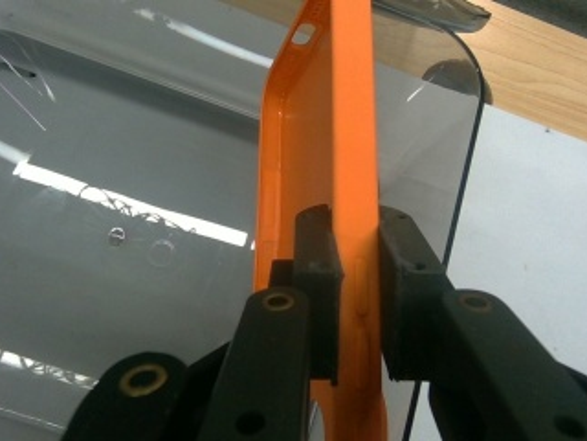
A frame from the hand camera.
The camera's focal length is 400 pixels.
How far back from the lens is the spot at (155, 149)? 20 centimetres, roughly.
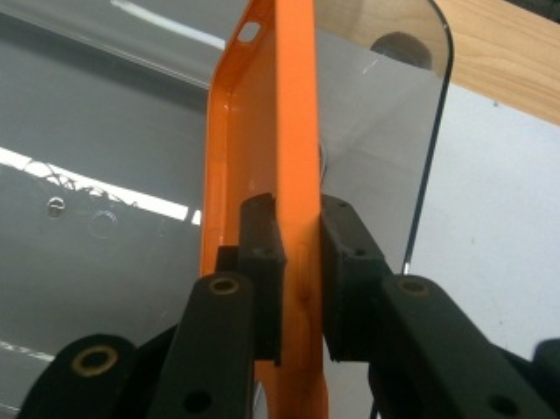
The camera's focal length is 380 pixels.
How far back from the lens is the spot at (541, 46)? 28 centimetres, roughly.
